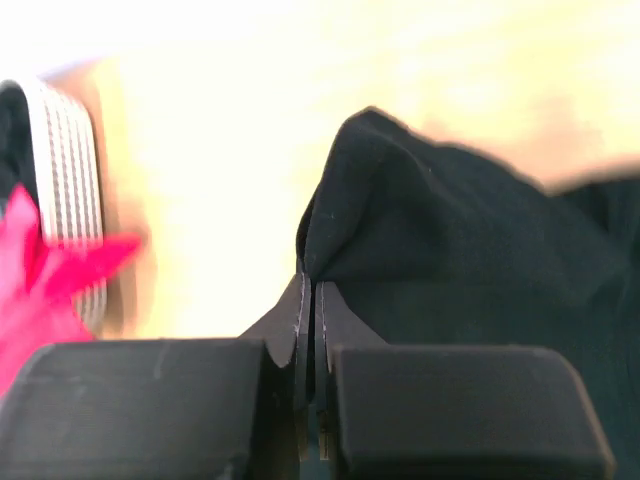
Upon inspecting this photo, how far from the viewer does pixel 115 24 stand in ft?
1.530

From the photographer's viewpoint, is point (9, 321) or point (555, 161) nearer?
point (555, 161)

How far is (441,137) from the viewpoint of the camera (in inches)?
12.32

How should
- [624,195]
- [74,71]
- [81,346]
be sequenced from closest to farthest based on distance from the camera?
[81,346]
[624,195]
[74,71]

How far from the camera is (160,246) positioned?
18.00 inches

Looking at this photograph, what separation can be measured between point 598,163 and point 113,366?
12.57 inches

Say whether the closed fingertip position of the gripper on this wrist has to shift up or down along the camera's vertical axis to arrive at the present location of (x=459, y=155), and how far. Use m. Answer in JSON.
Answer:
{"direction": "up", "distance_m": 0.082}

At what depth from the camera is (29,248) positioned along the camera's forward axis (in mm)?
392

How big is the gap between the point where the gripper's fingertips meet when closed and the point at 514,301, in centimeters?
18.7

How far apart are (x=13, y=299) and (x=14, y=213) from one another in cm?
9.0

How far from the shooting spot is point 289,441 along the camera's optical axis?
0.215ft

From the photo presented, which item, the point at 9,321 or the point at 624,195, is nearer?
the point at 624,195

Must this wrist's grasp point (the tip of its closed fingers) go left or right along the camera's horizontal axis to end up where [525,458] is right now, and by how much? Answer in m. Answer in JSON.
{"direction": "right", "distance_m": 0.018}

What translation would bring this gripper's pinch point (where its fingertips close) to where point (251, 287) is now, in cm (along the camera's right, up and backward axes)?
(-6.9, -3.1, -25.1)

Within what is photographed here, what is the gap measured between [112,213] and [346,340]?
493mm

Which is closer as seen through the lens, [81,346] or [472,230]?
[81,346]

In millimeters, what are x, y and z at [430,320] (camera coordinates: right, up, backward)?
(77, -57, -277)

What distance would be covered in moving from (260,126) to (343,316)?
324mm

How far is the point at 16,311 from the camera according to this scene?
37.9 centimetres

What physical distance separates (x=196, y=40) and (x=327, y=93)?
178mm

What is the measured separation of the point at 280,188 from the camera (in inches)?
15.01

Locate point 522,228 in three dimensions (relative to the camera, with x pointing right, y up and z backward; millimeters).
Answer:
(139, 8, -270)

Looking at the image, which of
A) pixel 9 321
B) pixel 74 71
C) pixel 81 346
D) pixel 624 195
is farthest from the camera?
pixel 74 71

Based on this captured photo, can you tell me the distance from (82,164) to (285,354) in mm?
507

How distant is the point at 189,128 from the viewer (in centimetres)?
43.2

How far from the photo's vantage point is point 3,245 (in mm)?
386

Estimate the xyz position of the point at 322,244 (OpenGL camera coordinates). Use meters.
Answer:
(0.000, -0.002, -0.141)
